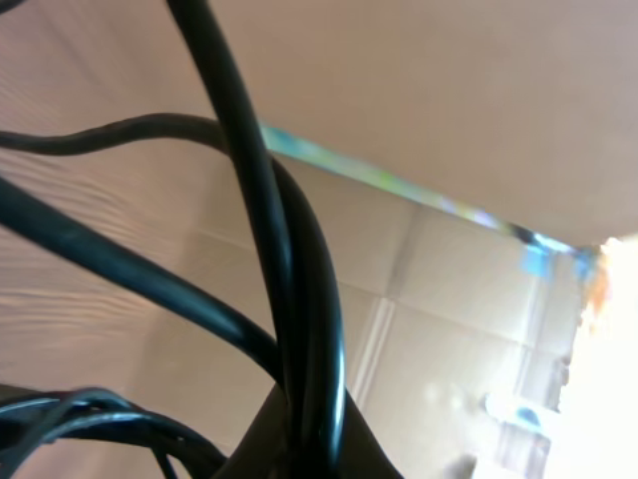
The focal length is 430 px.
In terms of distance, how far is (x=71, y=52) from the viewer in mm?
351

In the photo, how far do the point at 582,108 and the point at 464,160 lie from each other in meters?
0.241

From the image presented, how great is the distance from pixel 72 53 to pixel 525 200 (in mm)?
750

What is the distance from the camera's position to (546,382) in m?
0.908

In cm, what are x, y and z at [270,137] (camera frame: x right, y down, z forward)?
(-10.5, -21.8, 93.1)

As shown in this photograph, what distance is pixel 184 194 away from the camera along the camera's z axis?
0.758 meters

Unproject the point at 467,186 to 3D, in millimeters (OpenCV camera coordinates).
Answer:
(288, -102, 843)

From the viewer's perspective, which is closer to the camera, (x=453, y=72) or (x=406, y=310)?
(x=453, y=72)

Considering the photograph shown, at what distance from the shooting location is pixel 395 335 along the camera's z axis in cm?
90.3

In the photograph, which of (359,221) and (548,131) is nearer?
(548,131)

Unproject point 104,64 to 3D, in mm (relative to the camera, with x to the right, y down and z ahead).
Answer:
(-200, -163, 400)

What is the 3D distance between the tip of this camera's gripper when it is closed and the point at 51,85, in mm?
362

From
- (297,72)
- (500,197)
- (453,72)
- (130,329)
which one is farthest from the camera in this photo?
(500,197)

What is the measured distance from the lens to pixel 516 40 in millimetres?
420

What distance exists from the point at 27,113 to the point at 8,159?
1.47 inches

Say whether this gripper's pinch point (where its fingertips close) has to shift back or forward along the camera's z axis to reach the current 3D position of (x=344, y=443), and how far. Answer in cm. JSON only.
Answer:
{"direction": "back", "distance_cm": 3.2}

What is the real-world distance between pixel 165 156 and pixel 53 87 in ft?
0.894

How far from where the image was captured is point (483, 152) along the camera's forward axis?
67.7cm

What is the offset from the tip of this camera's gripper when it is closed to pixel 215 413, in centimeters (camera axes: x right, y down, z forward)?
(-20.5, 31.4, 76.6)

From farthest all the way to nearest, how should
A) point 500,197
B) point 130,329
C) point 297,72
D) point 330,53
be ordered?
point 500,197 → point 130,329 → point 297,72 → point 330,53

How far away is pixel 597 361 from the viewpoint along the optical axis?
91.5cm

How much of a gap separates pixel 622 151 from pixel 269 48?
479 millimetres

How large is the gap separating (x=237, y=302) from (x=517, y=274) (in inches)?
23.65

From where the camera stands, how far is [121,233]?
56.7cm

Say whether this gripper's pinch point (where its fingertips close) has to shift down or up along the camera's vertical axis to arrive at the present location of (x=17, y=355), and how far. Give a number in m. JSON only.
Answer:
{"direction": "down", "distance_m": 0.084}

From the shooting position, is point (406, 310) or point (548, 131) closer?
point (548, 131)

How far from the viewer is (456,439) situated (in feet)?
2.906
